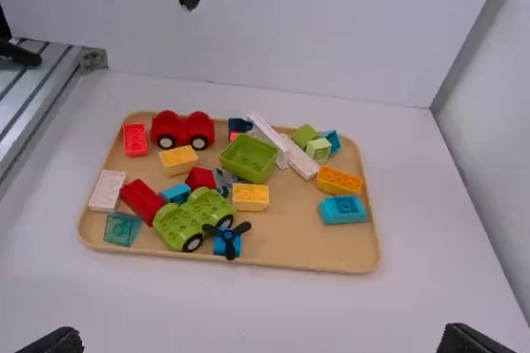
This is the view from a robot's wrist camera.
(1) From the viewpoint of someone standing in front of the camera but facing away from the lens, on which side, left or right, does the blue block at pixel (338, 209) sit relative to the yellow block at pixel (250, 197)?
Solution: Right.
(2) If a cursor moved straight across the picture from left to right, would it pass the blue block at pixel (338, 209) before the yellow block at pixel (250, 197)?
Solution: No.
